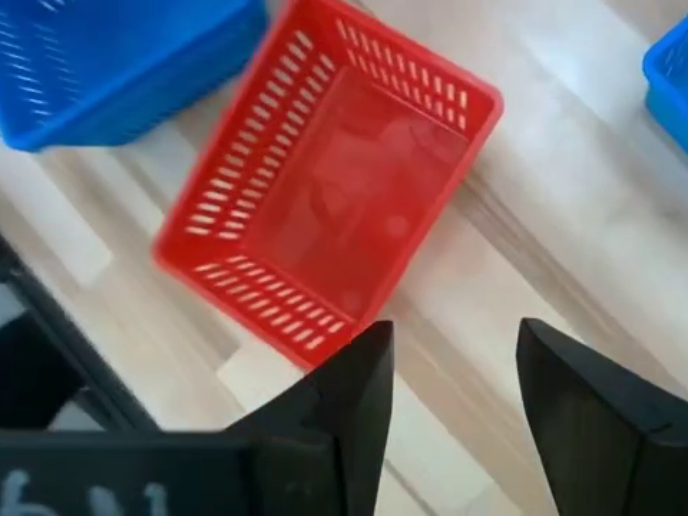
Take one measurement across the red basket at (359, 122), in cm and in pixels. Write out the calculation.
Actual span ≈ 15.2 cm
Edges: (236, 317), (406, 38)
Apparent span = √((406 − 236)² + (317 − 38)²) = 327 px
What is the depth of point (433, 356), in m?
0.269
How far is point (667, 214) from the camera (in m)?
0.245
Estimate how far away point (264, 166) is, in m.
0.265
